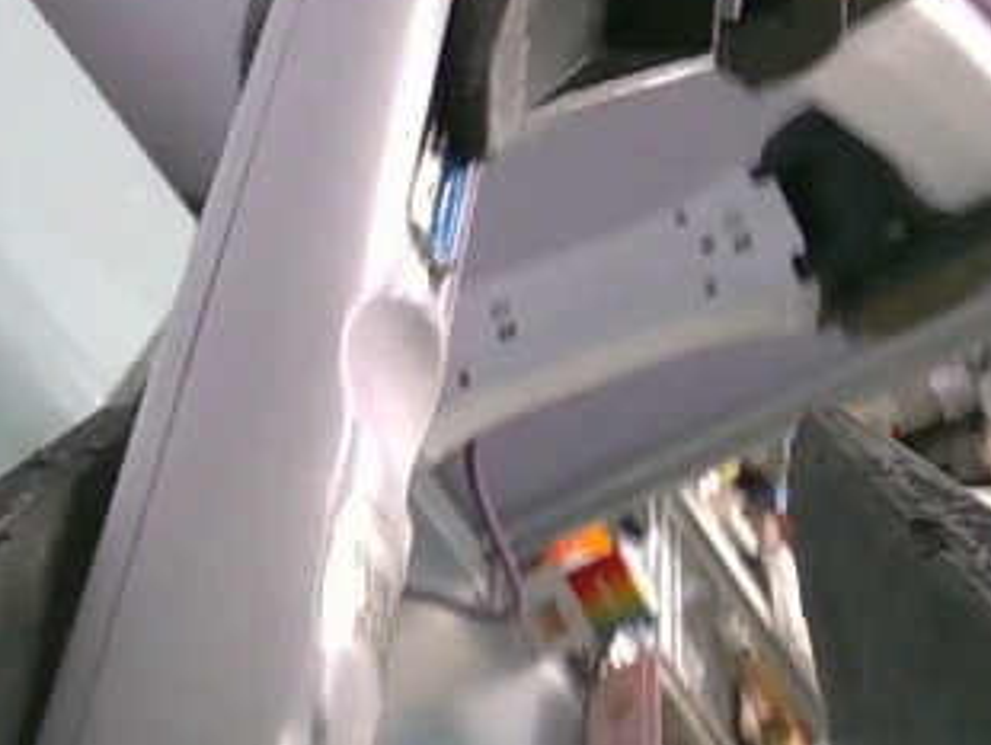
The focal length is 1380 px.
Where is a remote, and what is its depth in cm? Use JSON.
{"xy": [302, 404], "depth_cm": 12.1}
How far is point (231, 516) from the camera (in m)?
0.12
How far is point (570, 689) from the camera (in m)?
1.00
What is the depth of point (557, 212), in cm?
88.6
